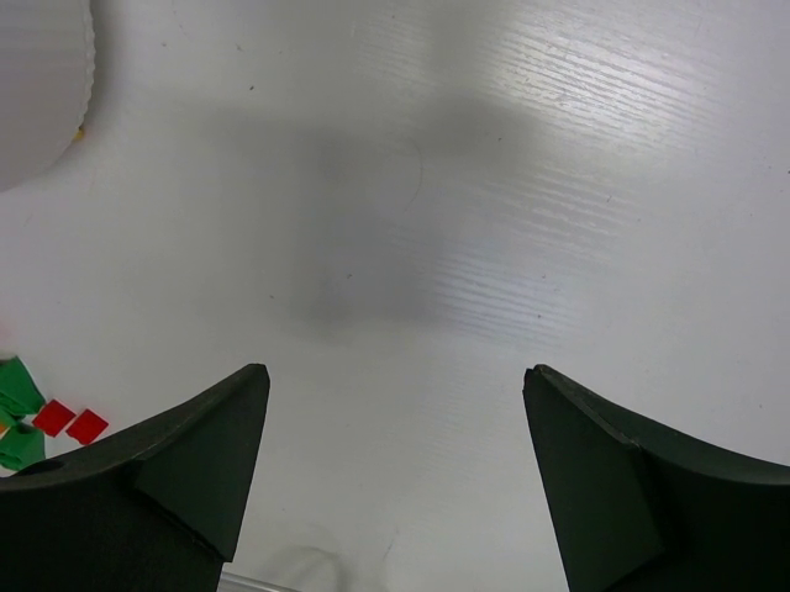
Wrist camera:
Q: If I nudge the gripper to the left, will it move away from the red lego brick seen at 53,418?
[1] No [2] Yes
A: [1]
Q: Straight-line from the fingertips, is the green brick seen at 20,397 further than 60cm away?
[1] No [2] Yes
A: [1]
